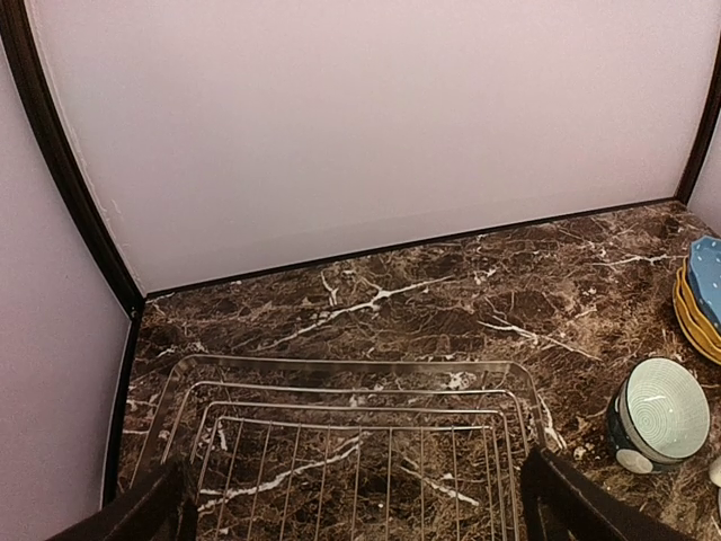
I'd like the distance from the camera to point [335, 287]. [centimetres] Answer in a sentence. Point [335, 287] sits about 53.7cm away.
Tell me the distance from the viewpoint to point [195, 158]. [centimetres] Answer in a sentence. It's roughly 46.6cm from the lens.
How far from the camera would you say point [126, 246] is (centimetres)? Tell me briefly. Looks like 52.1cm.
Distance from point [281, 240] to point [126, 246] (centimetres)? Answer in a sentence. It's about 24.3cm.
